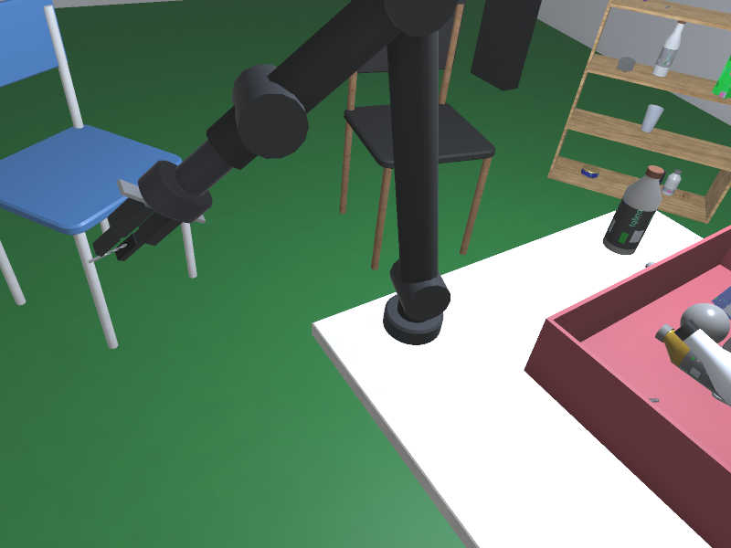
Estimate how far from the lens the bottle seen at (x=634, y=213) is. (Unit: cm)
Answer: The bottle seen at (x=634, y=213) appears at a camera distance of 111 centimetres.
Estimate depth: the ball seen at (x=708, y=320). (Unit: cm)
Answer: The depth at the ball seen at (x=708, y=320) is 83 centimetres.
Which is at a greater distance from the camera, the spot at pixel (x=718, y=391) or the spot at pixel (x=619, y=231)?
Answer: Comparing the spot at pixel (x=619, y=231) and the spot at pixel (x=718, y=391), the more distant object is the spot at pixel (x=619, y=231).
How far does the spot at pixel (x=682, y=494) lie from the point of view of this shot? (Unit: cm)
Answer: Relative to the camera, the spot at pixel (x=682, y=494) sits at a depth of 71 centimetres.
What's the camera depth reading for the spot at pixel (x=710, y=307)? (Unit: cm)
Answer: The depth at the spot at pixel (x=710, y=307) is 84 centimetres.
